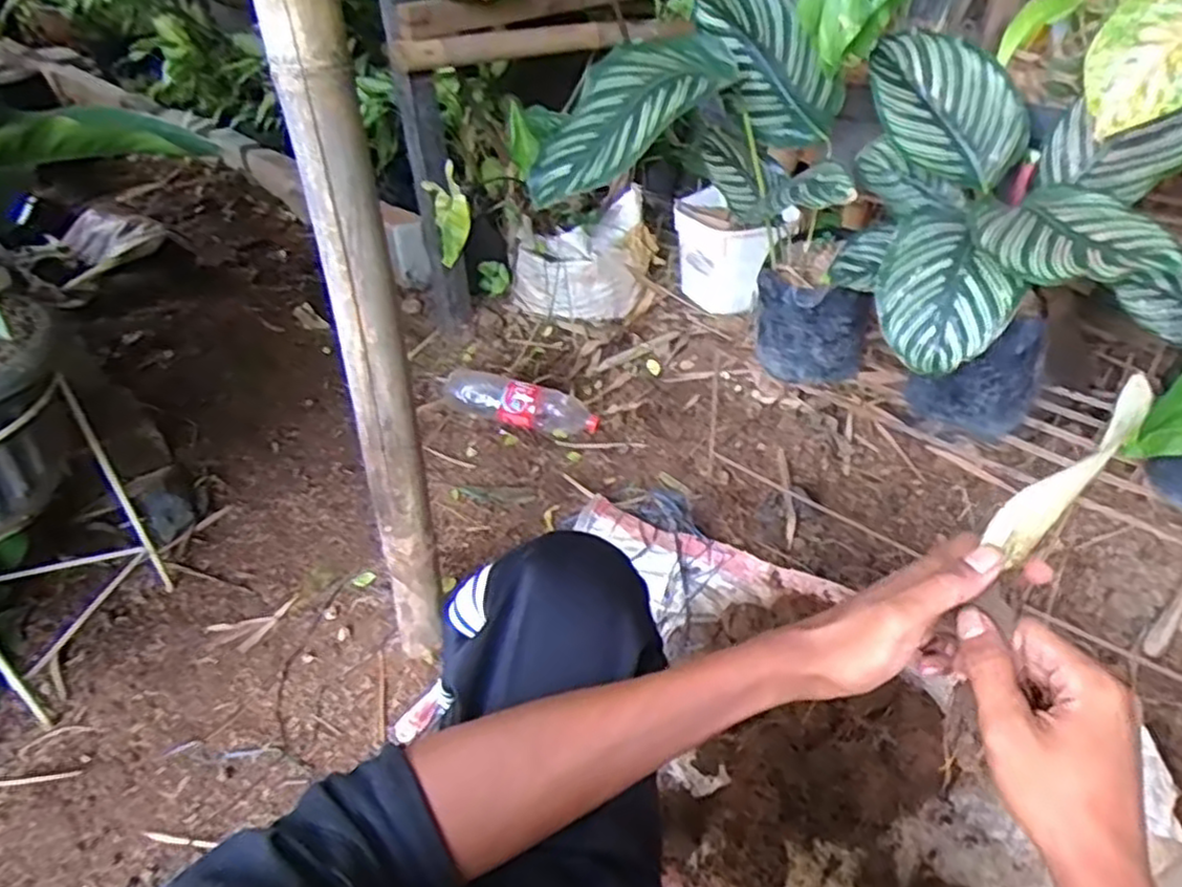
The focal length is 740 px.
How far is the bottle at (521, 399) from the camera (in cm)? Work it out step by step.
Edge pixels: (441, 385), (599, 424)
Real size ≈ 33.0 cm
Size in the image = √((599 − 441)² + (424 − 385)²) = 163 px
Distance from the camera = focal length × real size / size in the image = 740 × 33.0 / 163 = 149.8 cm
